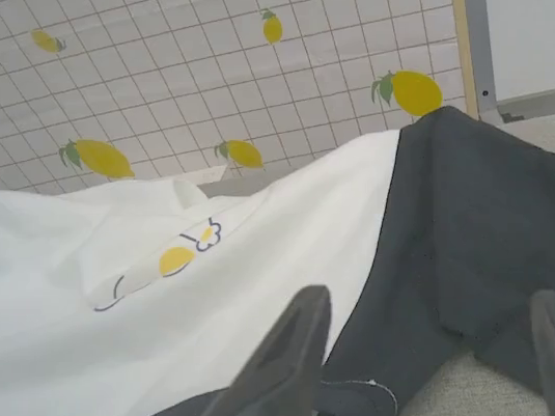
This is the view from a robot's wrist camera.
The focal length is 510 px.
**Check whether the distance from the camera to the garment seen at x=60, y=331 is below 22 in. Format: JSON**
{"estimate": true}

**Camera-to-point x=159, y=103 range? Use inches. Round it. Format: JSON**
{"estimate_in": 38}

**Need the closer of point x=353, y=14 and point x=286, y=287 to the camera. Format: JSON**
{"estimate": "point x=286, y=287"}

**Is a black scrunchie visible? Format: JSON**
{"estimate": false}

